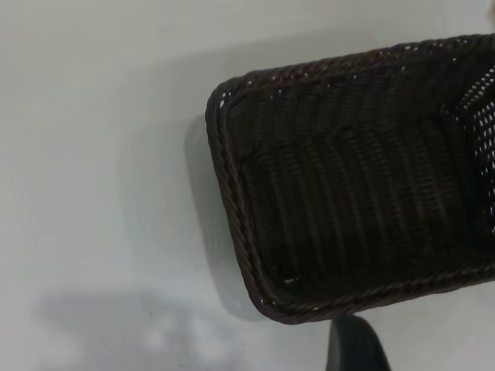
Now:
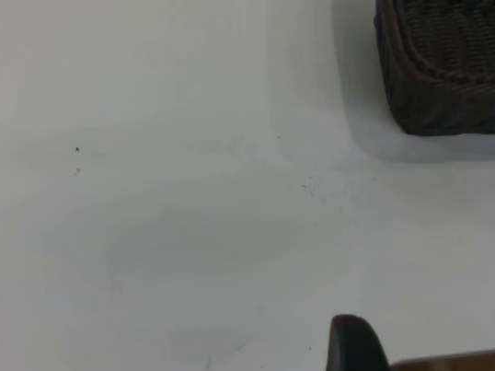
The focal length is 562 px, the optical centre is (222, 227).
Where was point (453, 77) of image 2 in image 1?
[301, 311]
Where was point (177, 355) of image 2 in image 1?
out of view
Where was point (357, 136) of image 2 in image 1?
[224, 302]
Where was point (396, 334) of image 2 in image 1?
out of view
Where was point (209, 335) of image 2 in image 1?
out of view
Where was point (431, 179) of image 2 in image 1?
[294, 337]
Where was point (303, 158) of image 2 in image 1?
[176, 337]
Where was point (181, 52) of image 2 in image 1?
[33, 234]
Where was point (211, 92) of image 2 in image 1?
[73, 279]
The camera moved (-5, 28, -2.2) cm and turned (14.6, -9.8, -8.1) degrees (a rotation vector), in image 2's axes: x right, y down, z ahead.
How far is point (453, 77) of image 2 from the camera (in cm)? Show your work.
Match in image 1: (301, 311)
Lens distortion: small
Corrected for the turn = (301, 311) rotated by (-14.6, 9.8, 8.1) degrees = (388, 493)
Parallax in y = 493 - 77 = 416 px
Pixels from centre = 493 - 227 = 266 px
Depth = (focal length × move down - pixels from centre × move ahead) / parallax = (562 × 28 - 266 × (-2.2)) / 416 = (15736 - (-585.2)) / 416 = 16321.2 / 416 = 39.2 cm
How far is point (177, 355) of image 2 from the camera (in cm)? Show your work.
Match in image 1: out of view, so can't triangulate
Depth ≈ 41.6 cm
